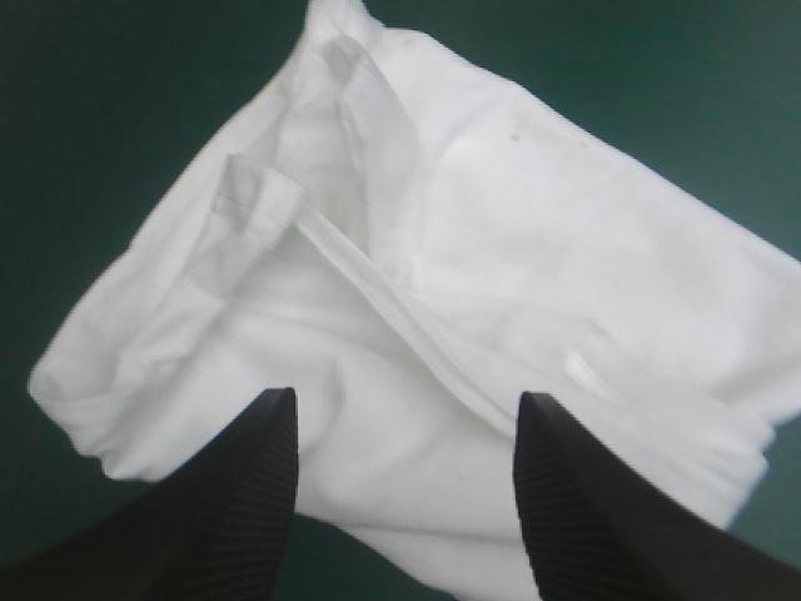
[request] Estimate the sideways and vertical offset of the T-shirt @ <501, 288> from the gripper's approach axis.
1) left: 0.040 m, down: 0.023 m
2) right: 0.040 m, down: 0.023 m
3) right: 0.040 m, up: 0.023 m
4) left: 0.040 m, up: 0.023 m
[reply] 2
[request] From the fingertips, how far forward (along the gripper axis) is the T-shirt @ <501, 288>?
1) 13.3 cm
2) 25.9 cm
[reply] 1
